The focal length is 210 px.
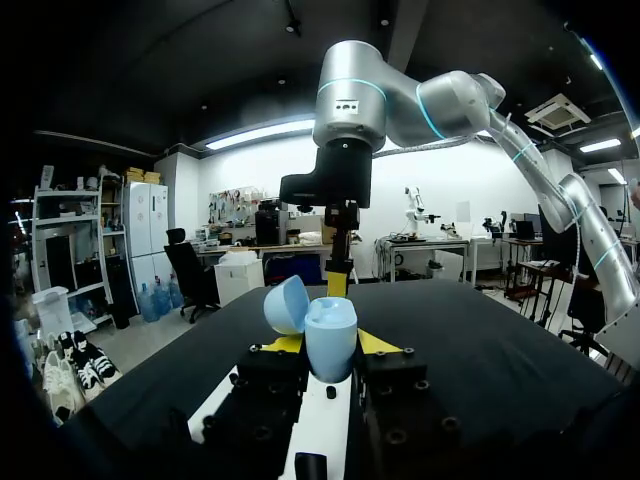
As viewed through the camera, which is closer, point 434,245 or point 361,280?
point 434,245

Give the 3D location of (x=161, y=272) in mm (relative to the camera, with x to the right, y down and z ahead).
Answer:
(-2672, 318, 2438)

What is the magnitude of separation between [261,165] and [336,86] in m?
3.372

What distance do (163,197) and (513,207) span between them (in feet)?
19.666

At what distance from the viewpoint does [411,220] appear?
264.6 cm

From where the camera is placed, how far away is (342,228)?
23.4 centimetres

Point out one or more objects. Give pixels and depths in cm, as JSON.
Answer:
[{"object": "open blue case", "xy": [329, 331], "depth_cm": 8.9}]

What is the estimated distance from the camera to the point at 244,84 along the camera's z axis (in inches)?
88.98

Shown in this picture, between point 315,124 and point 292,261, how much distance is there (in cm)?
260.0

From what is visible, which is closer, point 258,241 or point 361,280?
point 258,241

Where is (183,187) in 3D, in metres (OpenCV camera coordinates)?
(-2.638, -1.125, 2.869)

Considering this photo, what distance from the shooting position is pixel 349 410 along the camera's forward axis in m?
0.170

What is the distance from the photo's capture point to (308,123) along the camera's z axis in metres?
2.542

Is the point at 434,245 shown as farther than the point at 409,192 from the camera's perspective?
No

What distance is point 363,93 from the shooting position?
20.1 cm

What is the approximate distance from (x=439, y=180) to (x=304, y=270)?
2.442 metres

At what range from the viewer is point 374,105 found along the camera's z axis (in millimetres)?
208

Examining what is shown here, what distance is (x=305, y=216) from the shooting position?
9.927 ft
